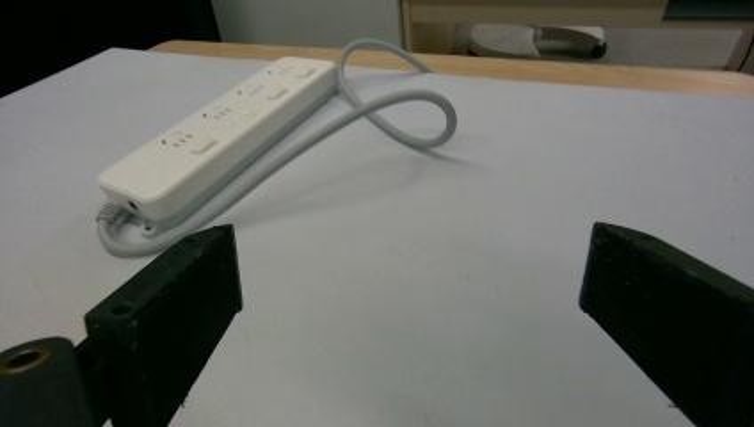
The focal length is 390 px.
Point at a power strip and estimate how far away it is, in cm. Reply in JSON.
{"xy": [166, 178], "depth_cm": 25.5}
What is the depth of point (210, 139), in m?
0.28
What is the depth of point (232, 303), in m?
0.09
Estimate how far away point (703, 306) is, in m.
0.07
